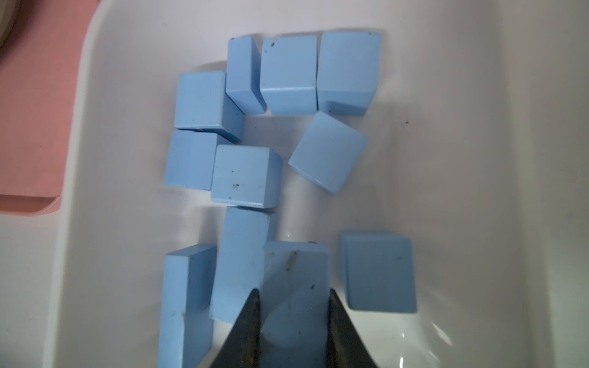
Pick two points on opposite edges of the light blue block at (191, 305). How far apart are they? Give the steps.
Physical span: about 2.5 cm
Endpoints: (161, 304), (208, 307)
Apparent span = sqrt((208 - 161)^2 + (307 - 304)^2) = 47 px
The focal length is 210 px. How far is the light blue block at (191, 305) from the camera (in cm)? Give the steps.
Distance = focal length * physical span / apparent span = 210 * 2.5 / 47 = 11.2 cm
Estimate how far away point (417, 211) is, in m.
0.122
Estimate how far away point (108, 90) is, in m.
0.095
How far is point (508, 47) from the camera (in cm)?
12.3
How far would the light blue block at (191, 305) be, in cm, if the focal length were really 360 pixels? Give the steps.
Distance = focal length * physical span / apparent span = 360 * 2.5 / 47 = 19.1 cm
